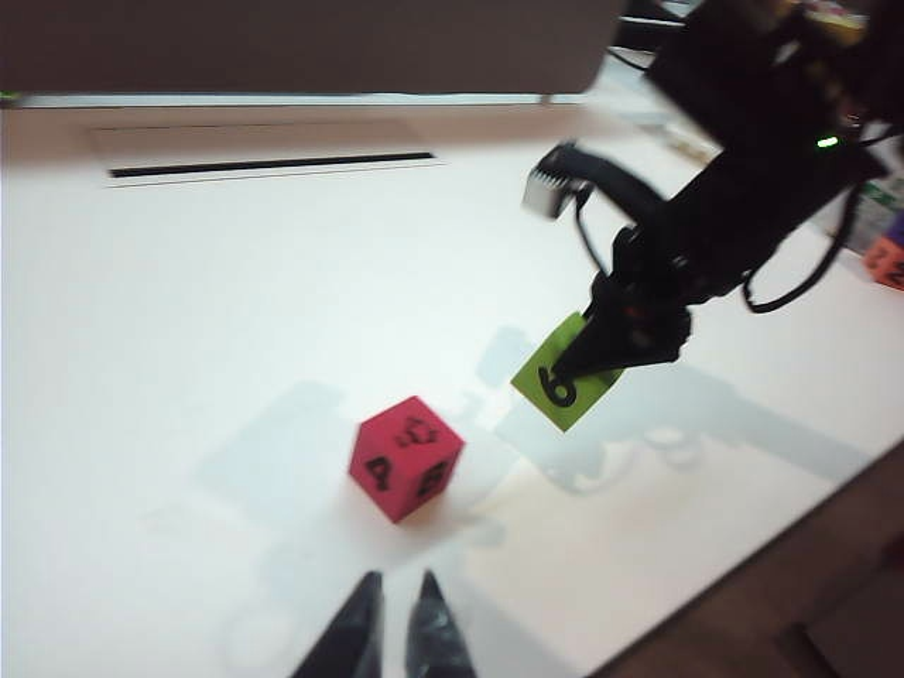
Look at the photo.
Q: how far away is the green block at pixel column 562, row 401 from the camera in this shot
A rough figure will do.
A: about 425 millimetres
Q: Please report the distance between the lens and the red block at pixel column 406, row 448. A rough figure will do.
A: about 399 millimetres
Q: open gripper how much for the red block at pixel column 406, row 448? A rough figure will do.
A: about 69 millimetres
